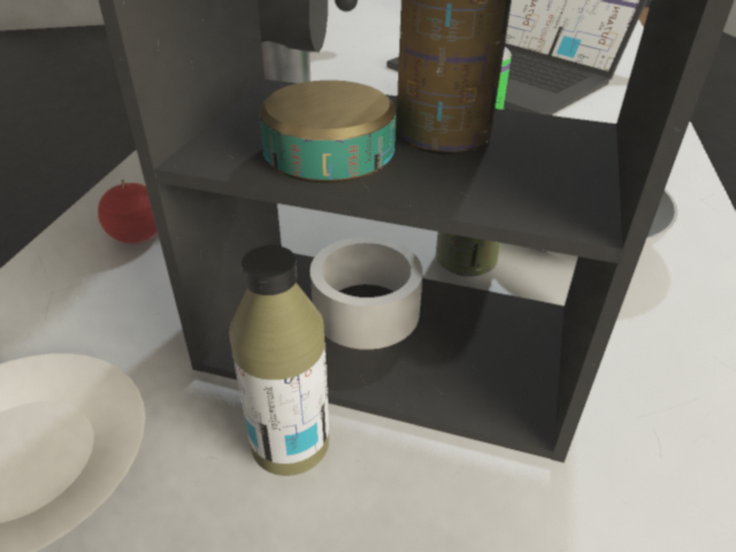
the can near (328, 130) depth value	33.9 cm.
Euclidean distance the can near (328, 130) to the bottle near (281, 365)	13.7 cm.
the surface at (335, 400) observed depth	45.9 cm.
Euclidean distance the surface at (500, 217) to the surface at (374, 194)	7.4 cm.
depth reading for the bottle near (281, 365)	34.4 cm.
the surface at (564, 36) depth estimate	103.2 cm.
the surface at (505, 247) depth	62.8 cm.
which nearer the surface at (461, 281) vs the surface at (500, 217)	The surface at (500, 217).
